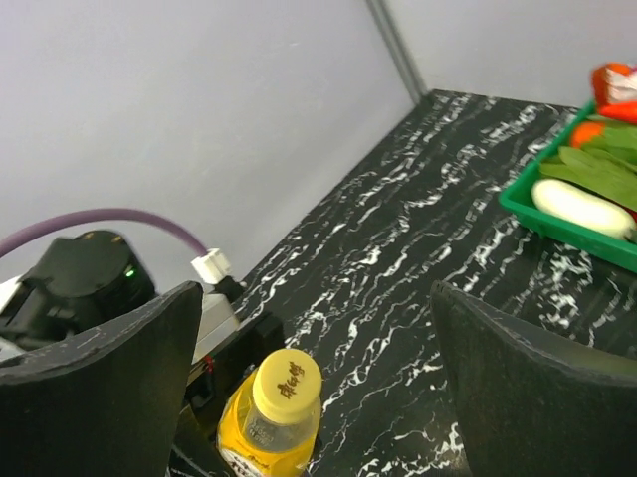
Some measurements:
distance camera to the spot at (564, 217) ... 19 inches.
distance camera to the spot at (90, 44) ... 24 inches.
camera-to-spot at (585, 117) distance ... 22 inches.
